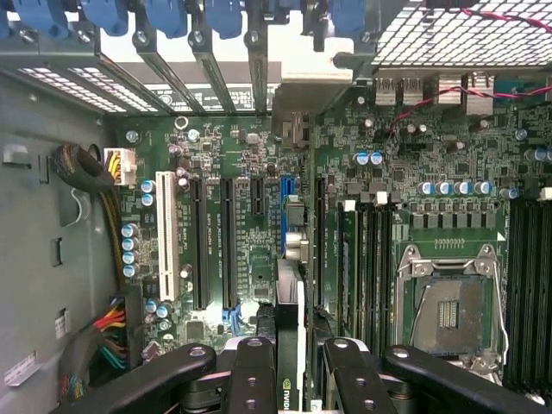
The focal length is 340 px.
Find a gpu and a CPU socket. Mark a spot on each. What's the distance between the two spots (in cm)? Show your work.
Gpu: at (291, 328), depth ≈ 12.8 cm
CPU socket: at (448, 315), depth ≈ 24.5 cm
Difference across the image ≈ 12.3 cm
Depth difference = 24.5 - 12.8 = 11.7 cm
Straight-line distance = √(difference across the image² + depth difference²) = √(12.3² + 11.7²) = 17.0 cm
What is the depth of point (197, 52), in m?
0.125
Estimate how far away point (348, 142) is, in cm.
23.5
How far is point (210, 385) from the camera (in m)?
0.092
